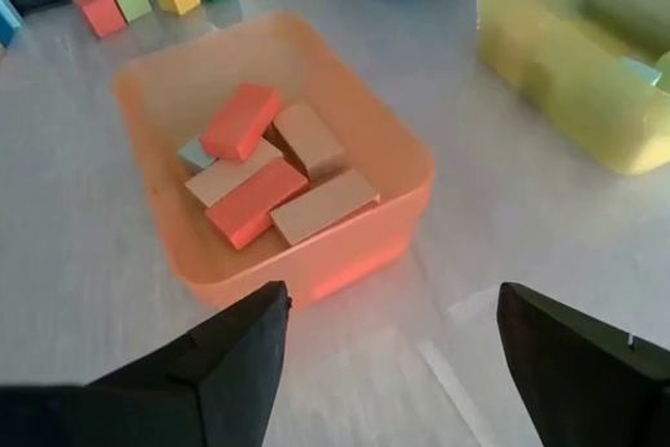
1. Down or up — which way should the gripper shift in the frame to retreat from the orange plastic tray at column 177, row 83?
down
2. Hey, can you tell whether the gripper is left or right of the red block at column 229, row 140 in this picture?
right
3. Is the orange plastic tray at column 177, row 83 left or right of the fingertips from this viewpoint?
left
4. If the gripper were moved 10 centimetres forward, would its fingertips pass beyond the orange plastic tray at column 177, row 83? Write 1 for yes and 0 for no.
0
